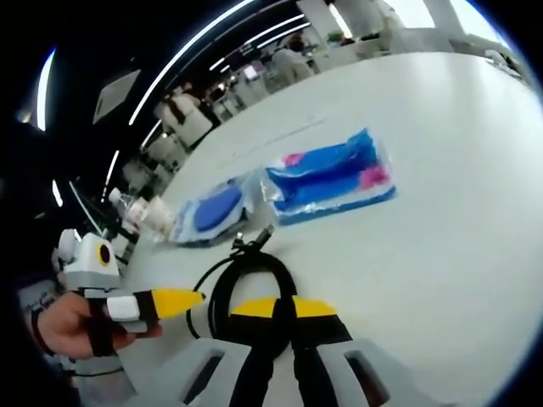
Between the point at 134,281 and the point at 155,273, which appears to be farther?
the point at 134,281

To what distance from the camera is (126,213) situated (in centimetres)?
29.2

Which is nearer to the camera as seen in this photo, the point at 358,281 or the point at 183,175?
the point at 358,281

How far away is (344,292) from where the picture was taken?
11.4 cm

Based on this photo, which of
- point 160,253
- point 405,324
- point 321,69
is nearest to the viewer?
point 405,324

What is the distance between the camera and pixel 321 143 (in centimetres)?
24.7

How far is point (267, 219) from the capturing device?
0.208 metres

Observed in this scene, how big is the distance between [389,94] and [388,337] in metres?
0.374

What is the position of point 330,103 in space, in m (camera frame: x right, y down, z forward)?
(0.112, -0.234, 0.330)

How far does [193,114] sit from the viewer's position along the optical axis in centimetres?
162.1

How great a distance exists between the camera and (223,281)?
0.537 ft

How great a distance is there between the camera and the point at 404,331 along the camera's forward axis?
0.073 metres

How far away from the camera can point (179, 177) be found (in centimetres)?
67.9

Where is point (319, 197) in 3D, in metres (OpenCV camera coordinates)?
(0.041, -0.014, 0.177)

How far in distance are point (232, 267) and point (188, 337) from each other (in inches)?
4.43

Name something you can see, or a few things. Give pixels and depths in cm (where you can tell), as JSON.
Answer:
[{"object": "blue lid", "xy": [212, 212], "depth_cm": 26.5}, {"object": "black coiled cable", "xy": [244, 270]}, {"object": "paper cup", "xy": [157, 215], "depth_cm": 28.6}, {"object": "small blue packet", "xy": [331, 178], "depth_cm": 17.9}]

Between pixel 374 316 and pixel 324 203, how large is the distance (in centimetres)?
11.2

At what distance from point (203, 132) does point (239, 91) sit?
171.4cm
